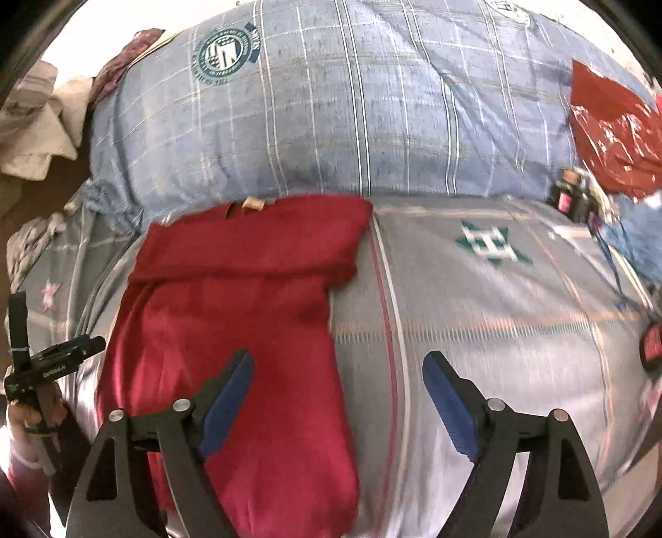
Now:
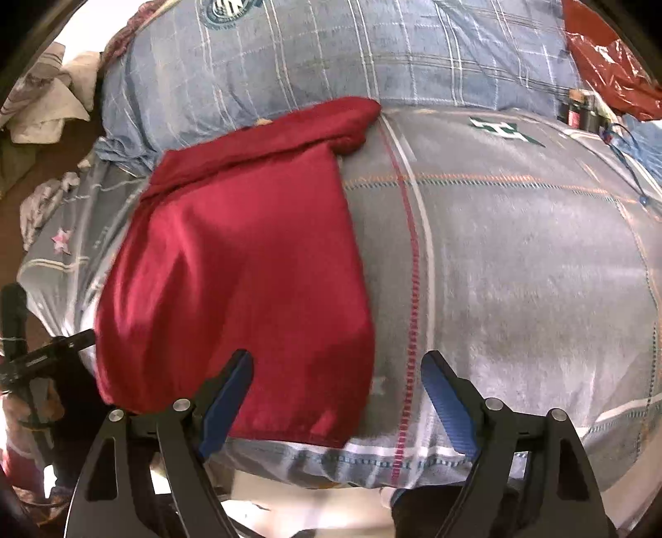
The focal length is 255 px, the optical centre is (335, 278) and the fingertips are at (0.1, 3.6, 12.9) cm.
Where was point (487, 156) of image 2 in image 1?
[474, 290]
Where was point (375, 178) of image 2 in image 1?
[364, 326]
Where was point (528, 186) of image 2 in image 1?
[507, 334]
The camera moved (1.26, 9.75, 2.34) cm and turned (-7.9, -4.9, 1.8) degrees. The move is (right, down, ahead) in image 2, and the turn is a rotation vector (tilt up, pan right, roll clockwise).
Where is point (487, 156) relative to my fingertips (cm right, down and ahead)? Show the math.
In image 1: (474, 290)
Lens distortion: too large to triangulate
Depth ≈ 19.2 cm
Right of the camera ≈ 14.6 cm
Down from the camera ≈ -11.7 cm
From the fingertips = (right, down, depth) - fingertips = (14.6, -11.7, 19.2) - (0.1, 3.6, 12.9) = (14.5, -15.3, 6.3) cm
Would closing now pinch that exact spot? no
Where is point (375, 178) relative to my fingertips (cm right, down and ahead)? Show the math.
In image 1: (364, 326)
Lens distortion: too large to triangulate
Depth ≈ 20.7 cm
Right of the camera ≈ 3.4 cm
Down from the camera ≈ -8.6 cm
From the fingertips = (right, down, depth) - fingertips = (3.4, -8.6, 20.7) - (0.1, 3.6, 12.9) = (3.3, -12.2, 7.8) cm
Would closing now pinch that exact spot? no
